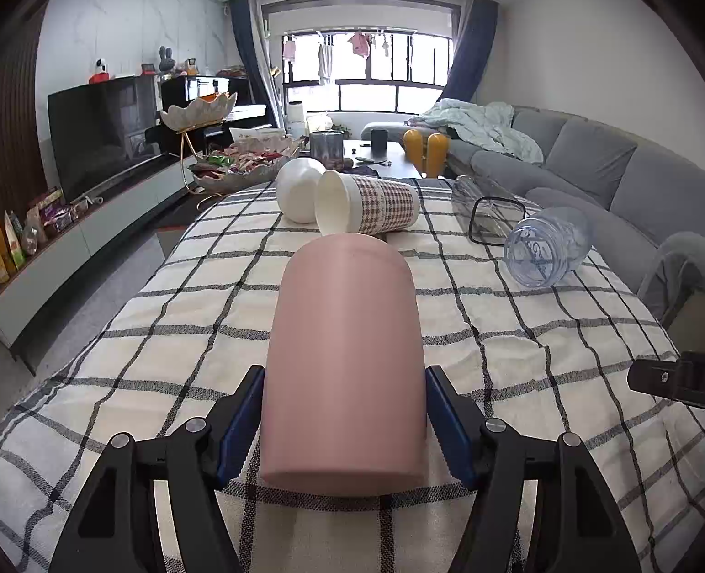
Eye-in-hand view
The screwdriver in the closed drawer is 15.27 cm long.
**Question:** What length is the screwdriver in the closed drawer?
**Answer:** The screwdriver is 15.27 cm long.

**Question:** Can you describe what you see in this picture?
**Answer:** My gripper's two fingers are on either side of a pink cylindrical object over a checked cloth, with several cups lying behind it and a living room with a grey sofa and a TV in the background.

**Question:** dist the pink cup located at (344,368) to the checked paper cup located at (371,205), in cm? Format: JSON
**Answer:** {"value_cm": 19}

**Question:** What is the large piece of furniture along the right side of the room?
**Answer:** A grey sofa

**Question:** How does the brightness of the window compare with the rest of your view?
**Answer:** The window is much brighter than the rest of the room and looks washed out.

